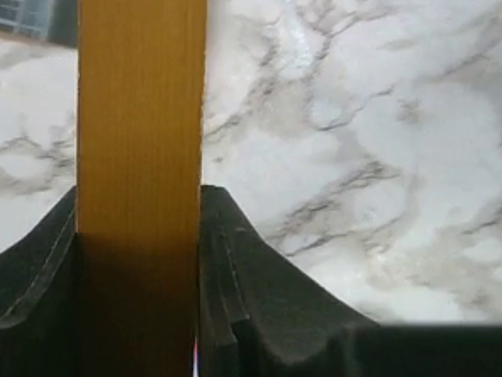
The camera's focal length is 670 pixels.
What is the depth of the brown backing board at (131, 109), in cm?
10.6
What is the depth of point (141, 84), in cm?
10.4
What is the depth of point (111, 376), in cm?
10.9
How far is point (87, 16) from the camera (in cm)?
10.2
